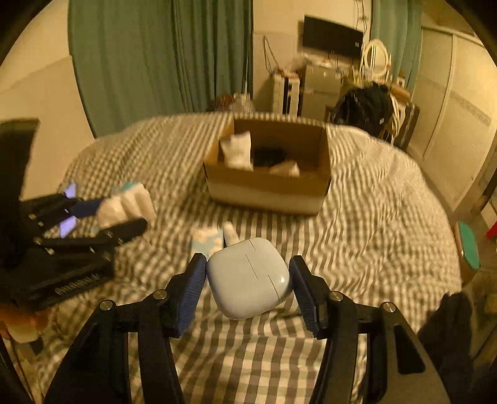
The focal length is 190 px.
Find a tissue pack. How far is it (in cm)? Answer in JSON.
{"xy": [206, 241], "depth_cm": 30.7}
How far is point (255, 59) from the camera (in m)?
1.749
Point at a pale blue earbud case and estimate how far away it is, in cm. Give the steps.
Position in the image: (248, 281)
Edge pixels: (211, 292), (288, 264)
Size in the image = √((288 - 211)² + (292 - 264)²) = 82 px
Real size ≈ 4.8 cm
Distance from the camera = focal length · real size / size in the image = 190 · 4.8 / 82 = 11.1 cm
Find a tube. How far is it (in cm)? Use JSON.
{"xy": [230, 231], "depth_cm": 32.9}
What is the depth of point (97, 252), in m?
0.096
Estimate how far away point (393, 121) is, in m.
1.101
